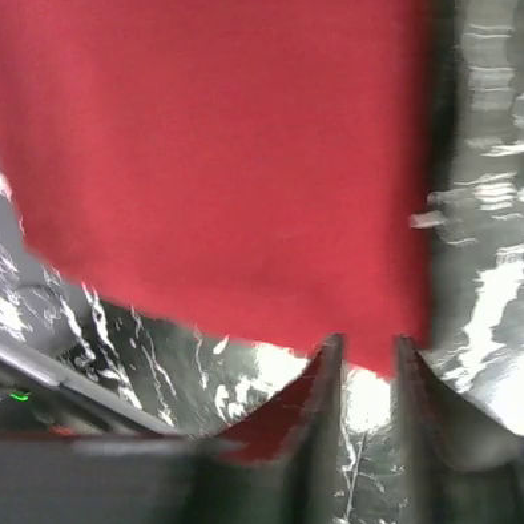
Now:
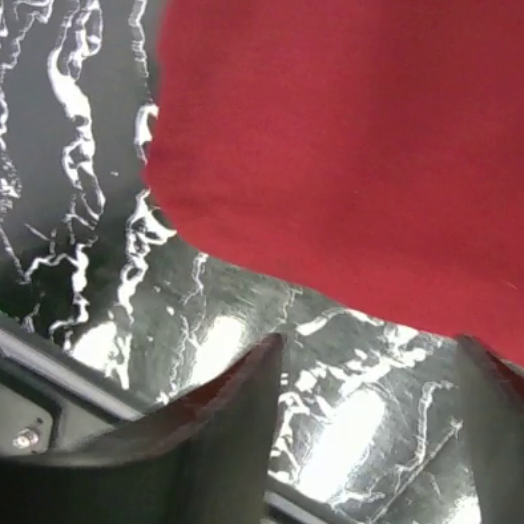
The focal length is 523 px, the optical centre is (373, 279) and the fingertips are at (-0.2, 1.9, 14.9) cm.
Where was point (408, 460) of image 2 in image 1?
[346, 461]
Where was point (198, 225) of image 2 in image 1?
[82, 276]
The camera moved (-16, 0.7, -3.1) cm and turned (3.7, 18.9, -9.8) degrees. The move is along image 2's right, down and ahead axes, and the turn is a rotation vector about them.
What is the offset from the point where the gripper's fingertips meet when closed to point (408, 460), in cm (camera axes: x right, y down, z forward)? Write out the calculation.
In image 1: (346, 461)
Lens distortion: small
With the camera's turn undone = (346, 461) rotated by (-3.7, -18.9, 9.8) degrees = (122, 494)
Disparity in x = 122 - 408 = -286 px
Pixels from centre = 122 - 373 = -251 px
Depth = (focal length * move right - pixels from centre * move ahead) / disparity = (523 * (-16) - (-251) * (-3.1)) / (-286) = (-8368 - 778.1) / (-286) = -9146.1 / (-286) = 32.0 cm
Right of the camera = (x - centre x) * depth / focal length = (408 - 373) * 32.0 / 523 = 2.1 cm
Down from the camera = (y - centre y) * depth / focal length = (460 - 279) * 32.0 / 523 = 11.1 cm
From the fingertips = (right, down, depth) - fingertips = (2.1, 11.1, 32.0) - (-0.2, 1.9, 14.9) = (2.3, 9.2, 17.1) cm
Is that point where the fingertips would close? no
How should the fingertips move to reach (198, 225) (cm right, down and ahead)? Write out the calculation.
In image 1: (82, 276)
Lens distortion: small
With the camera's turn undone = (82, 276) rotated by (-3.7, -18.9, 9.8) degrees = (-202, 232)
Disparity in x = -202 - 198 = -400 px
Pixels from centre = -202 - 373 = -575 px
Depth = (focal length * move right - pixels from centre * move ahead) / disparity = (523 * (-16) - (-575) * (-3.1)) / (-400) = (-8368 - 1782.5) / (-400) = -10150.5 / (-400) = 25.4 cm
Right of the camera = (x - centre x) * depth / focal length = (198 - 373) * 25.4 / 523 = -8.5 cm
Down from the camera = (y - centre y) * depth / focal length = (225 - 279) * 25.4 / 523 = -2.6 cm
From the fingertips = (right, down, depth) - fingertips = (-8.5, -2.6, 25.4) - (-0.2, 1.9, 14.9) = (-8.3, -4.5, 10.5) cm
Is that point where the fingertips would close? no
